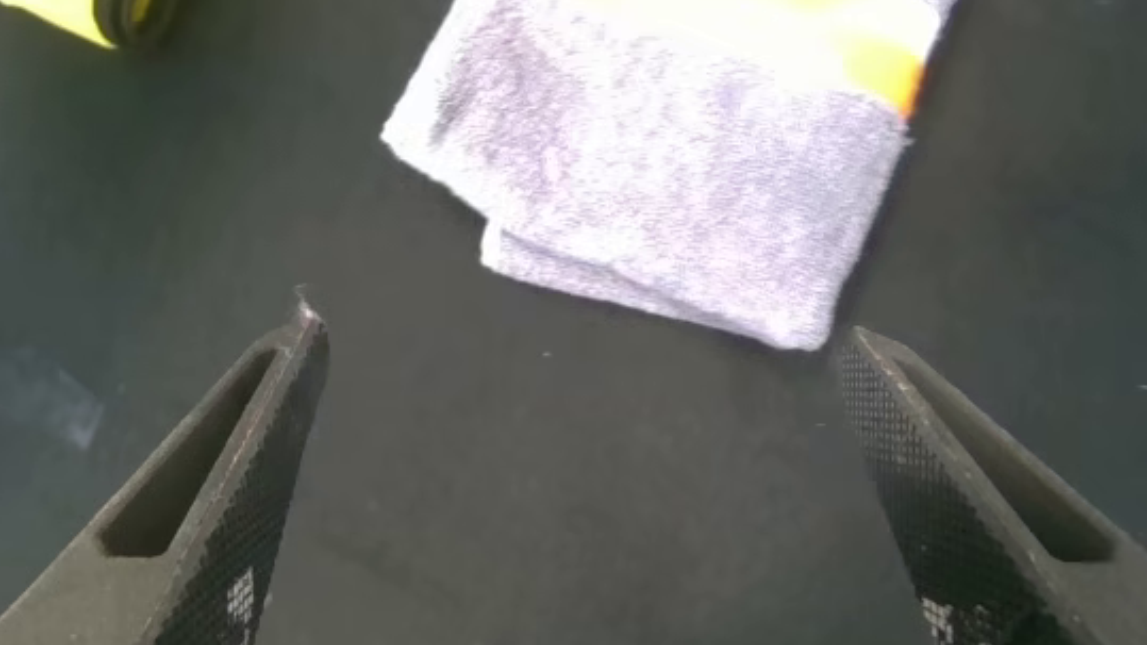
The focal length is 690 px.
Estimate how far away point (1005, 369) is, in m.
0.28
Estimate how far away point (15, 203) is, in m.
0.33
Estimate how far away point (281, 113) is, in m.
0.31
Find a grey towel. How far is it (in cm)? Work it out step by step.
Position in the image: (671, 164)
Edges: (406, 90), (872, 220)
Size in the image = √((872 − 406)² + (220 − 90)²) = 484 px
Physical size ≈ 17.0 cm
Depth = focal length × physical size / size in the image = 690 × 17.0 / 484 = 24.2 cm
